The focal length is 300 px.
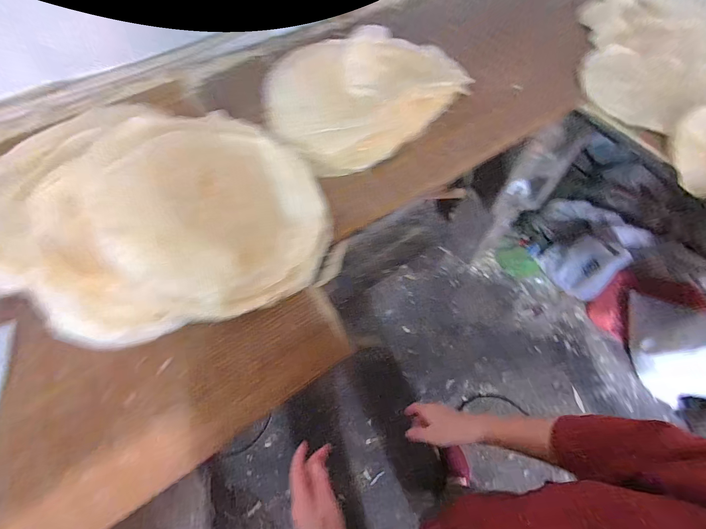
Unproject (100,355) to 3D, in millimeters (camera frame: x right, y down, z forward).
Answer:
(-415, 150, 497)

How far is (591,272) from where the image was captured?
4.407 ft

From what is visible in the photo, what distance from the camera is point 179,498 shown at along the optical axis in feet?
3.281

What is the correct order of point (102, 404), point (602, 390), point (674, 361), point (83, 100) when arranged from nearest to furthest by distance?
point (102, 404)
point (83, 100)
point (674, 361)
point (602, 390)

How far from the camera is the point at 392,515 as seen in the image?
1.039 m

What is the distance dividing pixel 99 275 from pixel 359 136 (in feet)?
1.883

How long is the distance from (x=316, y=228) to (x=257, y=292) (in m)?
0.161

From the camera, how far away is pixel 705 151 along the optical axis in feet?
2.255

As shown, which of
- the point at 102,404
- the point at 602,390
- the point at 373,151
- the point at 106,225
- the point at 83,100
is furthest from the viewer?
the point at 602,390

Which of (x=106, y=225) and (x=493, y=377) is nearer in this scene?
(x=106, y=225)

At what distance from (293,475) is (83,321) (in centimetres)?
42.9

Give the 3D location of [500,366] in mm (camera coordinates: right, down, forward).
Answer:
(628, 436, 1290)

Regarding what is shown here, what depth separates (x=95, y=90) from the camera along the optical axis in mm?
809

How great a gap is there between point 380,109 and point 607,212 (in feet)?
4.200

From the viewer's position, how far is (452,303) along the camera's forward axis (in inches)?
55.98

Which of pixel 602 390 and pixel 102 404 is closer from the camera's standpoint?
pixel 102 404

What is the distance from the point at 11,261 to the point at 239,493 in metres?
0.998

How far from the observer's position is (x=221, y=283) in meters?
0.539

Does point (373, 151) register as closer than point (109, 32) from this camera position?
Yes

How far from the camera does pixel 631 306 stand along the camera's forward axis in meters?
1.288

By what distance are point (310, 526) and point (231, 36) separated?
1248 millimetres

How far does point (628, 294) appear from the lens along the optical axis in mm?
1296

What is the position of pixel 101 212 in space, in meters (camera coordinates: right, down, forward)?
(-0.446, -0.092, 0.538)
